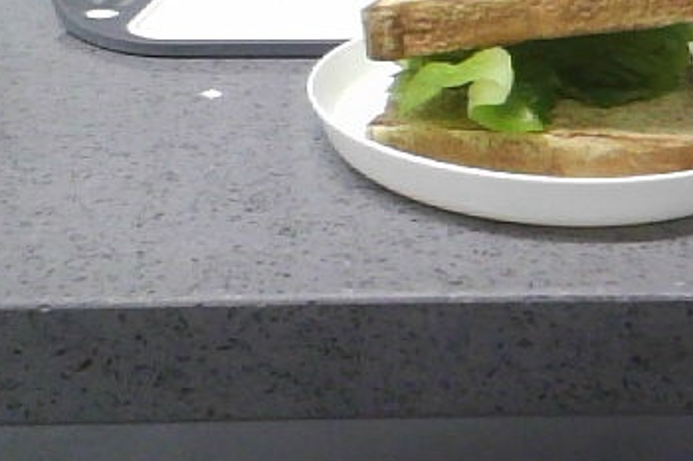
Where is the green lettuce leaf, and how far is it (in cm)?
(658, 68), 34.0 cm
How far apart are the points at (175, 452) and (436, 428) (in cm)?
8.1
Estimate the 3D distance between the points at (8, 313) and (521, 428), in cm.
15.3
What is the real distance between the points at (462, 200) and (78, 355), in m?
0.116
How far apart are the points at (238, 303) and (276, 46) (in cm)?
21.2
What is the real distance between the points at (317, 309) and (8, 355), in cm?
8.5
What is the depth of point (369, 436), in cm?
30.3
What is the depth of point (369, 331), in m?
0.265
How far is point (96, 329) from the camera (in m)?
0.262
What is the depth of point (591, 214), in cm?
28.2
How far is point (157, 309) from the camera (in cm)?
26.0
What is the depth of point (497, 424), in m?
0.303
